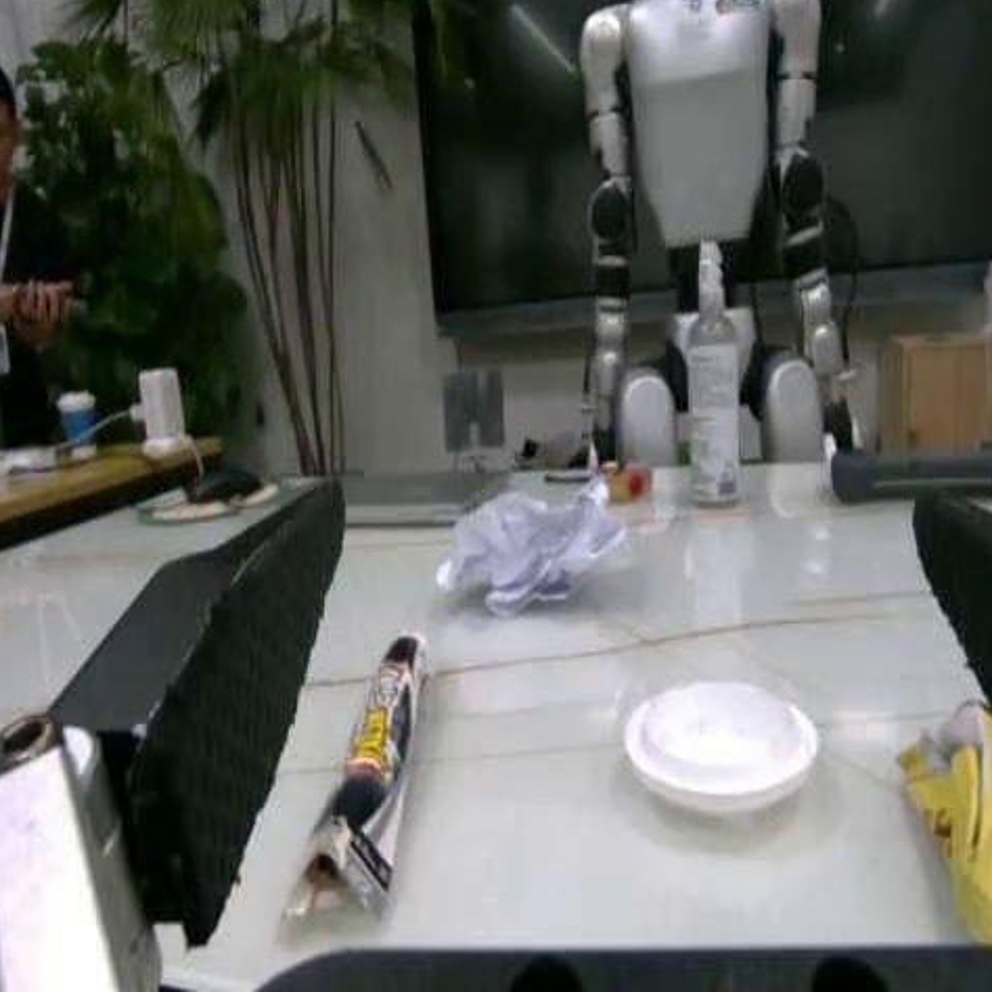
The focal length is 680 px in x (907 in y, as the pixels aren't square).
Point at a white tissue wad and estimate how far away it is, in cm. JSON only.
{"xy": [526, 547], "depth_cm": 56.9}
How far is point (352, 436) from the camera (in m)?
2.95
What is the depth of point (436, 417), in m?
2.81
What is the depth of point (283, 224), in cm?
270.7
